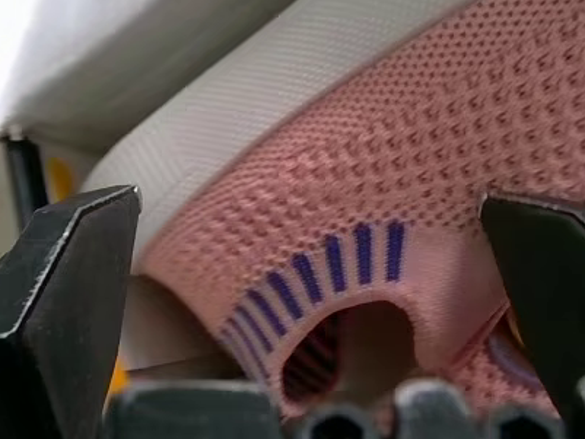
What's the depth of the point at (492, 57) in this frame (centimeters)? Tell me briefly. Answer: It's 9.8 cm away.
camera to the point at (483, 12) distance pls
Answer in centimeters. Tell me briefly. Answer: Depth: 9.5 cm.
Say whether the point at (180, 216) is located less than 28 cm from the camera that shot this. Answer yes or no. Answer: yes
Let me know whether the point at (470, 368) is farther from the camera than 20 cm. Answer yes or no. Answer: no
